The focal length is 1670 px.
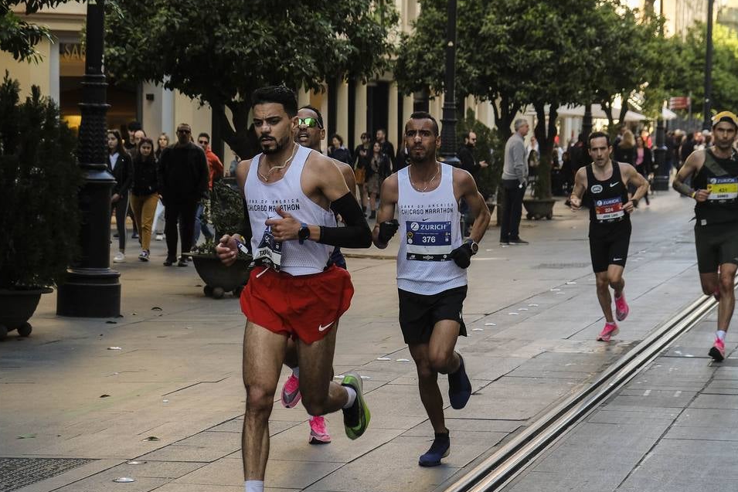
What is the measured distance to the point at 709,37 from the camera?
167ft

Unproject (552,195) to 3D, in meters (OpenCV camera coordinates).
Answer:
(4.68, -1.30, 42.54)

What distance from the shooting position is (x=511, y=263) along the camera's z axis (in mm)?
22053

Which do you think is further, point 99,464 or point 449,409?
point 449,409

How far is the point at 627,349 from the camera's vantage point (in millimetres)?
12821

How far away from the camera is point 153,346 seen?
1303 centimetres

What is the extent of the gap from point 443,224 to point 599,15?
95.8 ft

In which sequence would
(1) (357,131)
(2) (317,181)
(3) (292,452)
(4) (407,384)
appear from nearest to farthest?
(2) (317,181), (3) (292,452), (4) (407,384), (1) (357,131)

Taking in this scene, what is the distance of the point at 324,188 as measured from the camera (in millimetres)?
6965

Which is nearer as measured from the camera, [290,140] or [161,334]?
[290,140]

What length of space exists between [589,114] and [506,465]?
3856cm

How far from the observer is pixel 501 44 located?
3554 cm

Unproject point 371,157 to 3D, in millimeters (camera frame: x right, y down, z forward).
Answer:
(46, -1770, 33243)

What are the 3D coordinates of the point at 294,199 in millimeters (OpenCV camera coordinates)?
(-312, -193, 6935)

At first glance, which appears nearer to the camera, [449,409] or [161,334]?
[449,409]

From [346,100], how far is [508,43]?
22.9 feet

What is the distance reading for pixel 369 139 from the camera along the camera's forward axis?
36311 mm

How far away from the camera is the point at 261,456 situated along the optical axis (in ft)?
21.5

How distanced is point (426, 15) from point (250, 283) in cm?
2987

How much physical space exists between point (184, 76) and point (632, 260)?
6.56m

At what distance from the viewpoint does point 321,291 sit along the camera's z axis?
6953mm

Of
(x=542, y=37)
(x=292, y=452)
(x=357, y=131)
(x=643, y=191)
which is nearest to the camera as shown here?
(x=292, y=452)

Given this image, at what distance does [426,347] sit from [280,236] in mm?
1813
